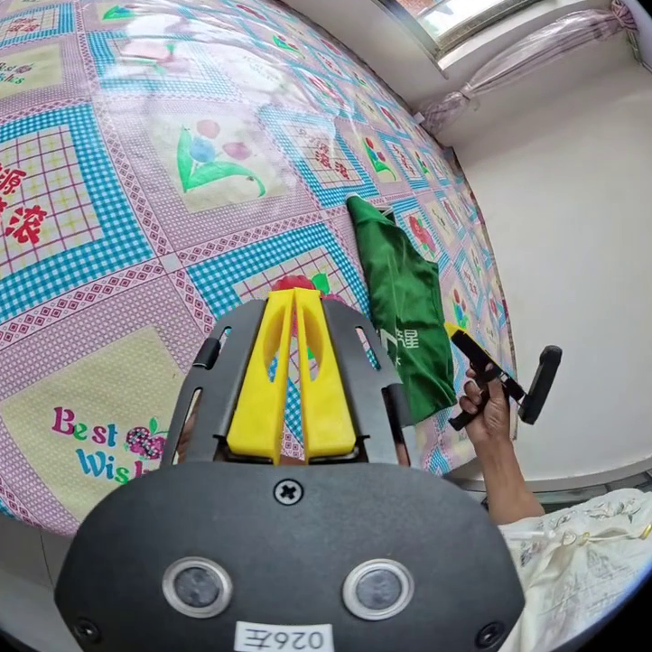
Q1. Give me the range from the camera to the surface at [166, 140]. Round it. Reply in plain English.
A1. It's roughly 22 cm from the lens.

Q2. From the camera, how far is the surface at [130, 150]? Round it. Reply in plain English.
A2. Depth: 19 cm.

Q3. How far is the surface at [253, 192] from where the picture was taken? Round it. Reply in plain English.
A3. About 30 cm from the camera.

Q4. Estimate the distance between the camera and the surface at [197, 175]. Round it. Reply in plain English.
A4. Roughly 25 cm.

Q5. What's the camera depth reading for the surface at [333, 73]? Round it. Reply in plain English.
A5. Approximately 66 cm.

Q6. what depth is the surface at [242, 341] at
Round it. Reply in plain English.
A6. 9 cm from the camera.

